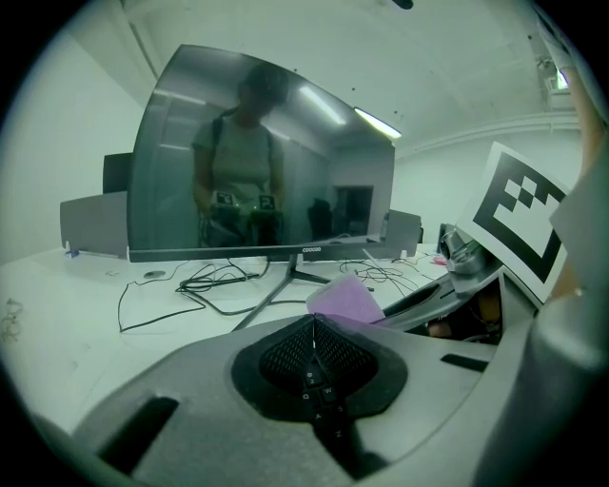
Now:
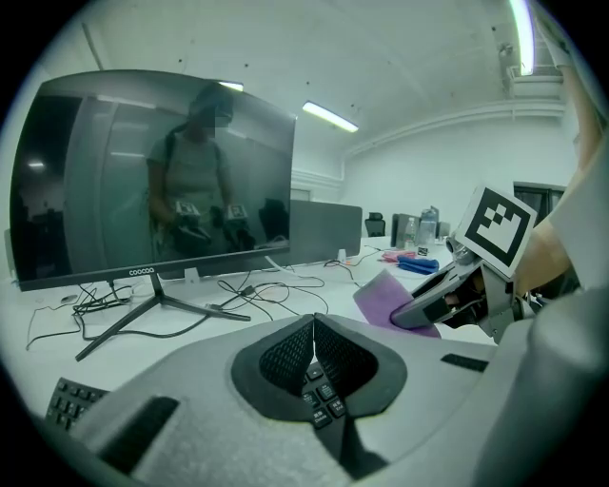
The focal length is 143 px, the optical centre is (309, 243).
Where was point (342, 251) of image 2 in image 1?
[404, 252]
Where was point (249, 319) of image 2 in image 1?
[373, 289]
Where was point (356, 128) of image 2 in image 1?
[399, 135]
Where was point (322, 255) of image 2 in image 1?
[391, 253]
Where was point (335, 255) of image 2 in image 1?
[398, 254]
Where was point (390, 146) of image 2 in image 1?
[433, 153]
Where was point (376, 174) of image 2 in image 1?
[418, 181]
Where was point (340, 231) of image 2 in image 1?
[405, 235]
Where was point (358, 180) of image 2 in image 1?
[399, 186]
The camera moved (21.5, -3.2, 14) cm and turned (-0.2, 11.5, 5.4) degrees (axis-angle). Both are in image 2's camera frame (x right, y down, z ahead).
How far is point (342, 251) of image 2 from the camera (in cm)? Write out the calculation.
In image 1: (404, 252)
Lens distortion: too large to triangulate
Depth ≈ 61.8 cm
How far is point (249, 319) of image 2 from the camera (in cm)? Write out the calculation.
In image 1: (373, 289)
Lens distortion: too large to triangulate
Depth ≈ 23.4 cm
